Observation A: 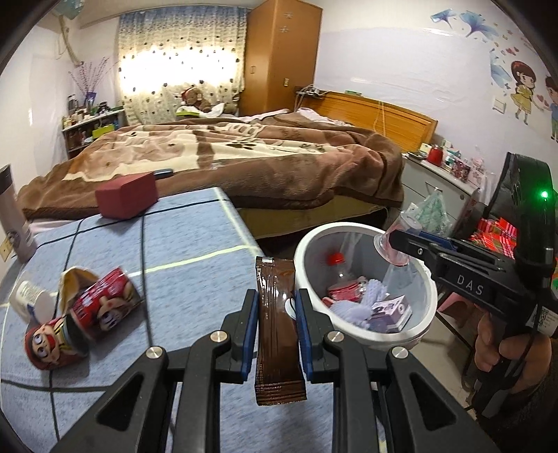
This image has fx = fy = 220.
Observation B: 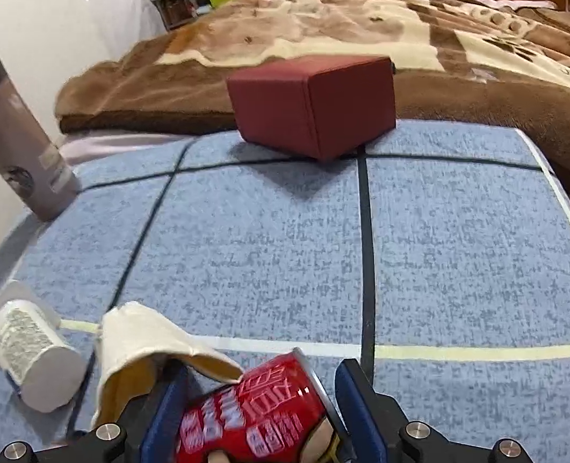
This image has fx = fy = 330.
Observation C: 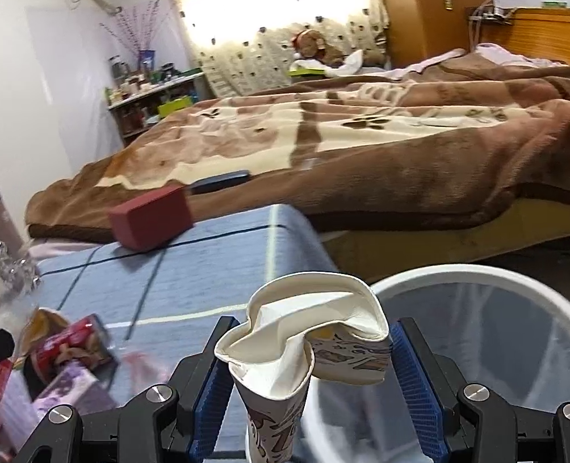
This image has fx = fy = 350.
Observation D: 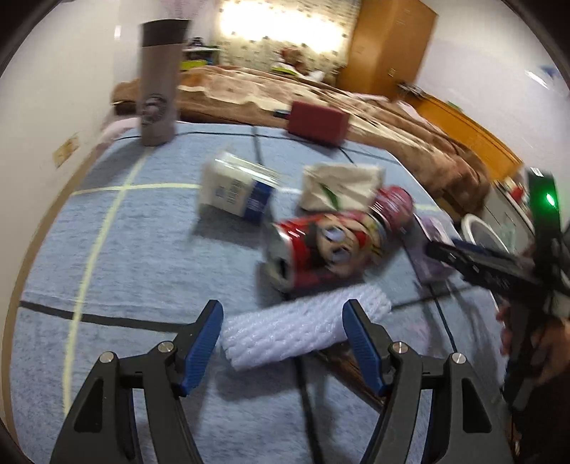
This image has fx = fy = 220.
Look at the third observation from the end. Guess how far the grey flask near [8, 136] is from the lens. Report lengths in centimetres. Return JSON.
{"estimate_cm": 22}
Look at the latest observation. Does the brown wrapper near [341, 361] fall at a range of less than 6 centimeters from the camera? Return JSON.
{"estimate": false}
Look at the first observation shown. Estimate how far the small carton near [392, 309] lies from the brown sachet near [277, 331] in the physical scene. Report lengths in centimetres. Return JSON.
{"estimate_cm": 24}
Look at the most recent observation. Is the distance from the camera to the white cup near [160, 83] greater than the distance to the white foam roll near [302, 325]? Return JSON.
{"estimate": true}
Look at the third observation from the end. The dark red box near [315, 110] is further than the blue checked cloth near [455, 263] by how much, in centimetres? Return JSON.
{"estimate_cm": 4}
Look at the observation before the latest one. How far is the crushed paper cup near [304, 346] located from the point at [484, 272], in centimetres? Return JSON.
{"estimate_cm": 26}
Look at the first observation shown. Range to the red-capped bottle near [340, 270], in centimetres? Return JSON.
{"estimate_cm": 38}
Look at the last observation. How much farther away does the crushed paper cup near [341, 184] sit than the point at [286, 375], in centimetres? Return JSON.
{"estimate_cm": 7}
